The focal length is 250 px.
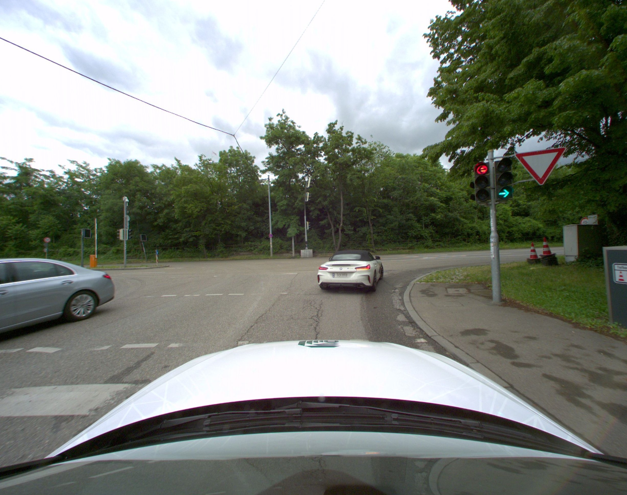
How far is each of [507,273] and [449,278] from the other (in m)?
1.77

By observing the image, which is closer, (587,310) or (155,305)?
(587,310)

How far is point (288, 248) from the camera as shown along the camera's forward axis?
3178 centimetres

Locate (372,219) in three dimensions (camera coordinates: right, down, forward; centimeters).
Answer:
(792, -373, 3332)

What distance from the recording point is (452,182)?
28.5 feet

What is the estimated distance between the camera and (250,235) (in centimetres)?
3500

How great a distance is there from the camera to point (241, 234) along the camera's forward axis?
31.4m

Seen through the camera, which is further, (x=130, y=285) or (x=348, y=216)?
(x=348, y=216)

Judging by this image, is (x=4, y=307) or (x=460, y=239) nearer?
(x=4, y=307)

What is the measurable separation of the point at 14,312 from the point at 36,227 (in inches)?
1777

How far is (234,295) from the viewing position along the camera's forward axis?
7.80 metres

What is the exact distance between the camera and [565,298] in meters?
5.31

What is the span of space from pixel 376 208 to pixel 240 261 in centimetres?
1767

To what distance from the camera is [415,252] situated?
98.8 ft

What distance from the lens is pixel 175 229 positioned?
33.4m

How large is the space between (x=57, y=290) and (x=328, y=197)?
27.2m

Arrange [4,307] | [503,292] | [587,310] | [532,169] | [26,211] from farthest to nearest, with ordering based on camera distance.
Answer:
[26,211]
[503,292]
[532,169]
[587,310]
[4,307]

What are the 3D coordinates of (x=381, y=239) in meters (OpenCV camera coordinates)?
(8.88, -1.03, 32.08)

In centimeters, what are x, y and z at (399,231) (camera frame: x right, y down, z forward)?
(1116, -204, 3198)

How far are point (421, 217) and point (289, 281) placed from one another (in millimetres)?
26886

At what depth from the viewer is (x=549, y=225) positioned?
31578 millimetres

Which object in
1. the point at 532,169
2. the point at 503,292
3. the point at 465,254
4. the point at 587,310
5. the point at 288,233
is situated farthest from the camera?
the point at 288,233

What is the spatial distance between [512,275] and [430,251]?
22.8 meters
